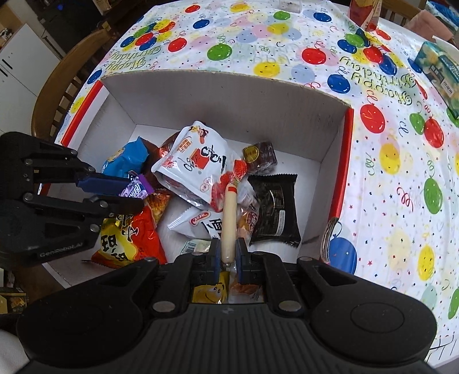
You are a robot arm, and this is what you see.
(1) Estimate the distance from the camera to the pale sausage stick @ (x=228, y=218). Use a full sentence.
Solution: The pale sausage stick @ (x=228, y=218) appears at a camera distance of 15.3 centimetres.
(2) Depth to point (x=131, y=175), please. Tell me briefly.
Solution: Looking through the camera, point (x=131, y=175) is about 22.4 centimetres away.
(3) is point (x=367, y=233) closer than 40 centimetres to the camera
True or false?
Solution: true
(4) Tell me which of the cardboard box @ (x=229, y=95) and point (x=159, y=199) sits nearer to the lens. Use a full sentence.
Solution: Comparing the cardboard box @ (x=229, y=95) with point (x=159, y=199), the nearer to the camera is the cardboard box @ (x=229, y=95).
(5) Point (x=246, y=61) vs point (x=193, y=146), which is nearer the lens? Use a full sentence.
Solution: Comparing how far point (x=246, y=61) and point (x=193, y=146) are from the camera, the nearer is point (x=193, y=146).
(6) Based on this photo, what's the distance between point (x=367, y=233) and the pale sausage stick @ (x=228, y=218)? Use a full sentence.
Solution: Point (x=367, y=233) and the pale sausage stick @ (x=228, y=218) sit about 17.6 centimetres from each other.
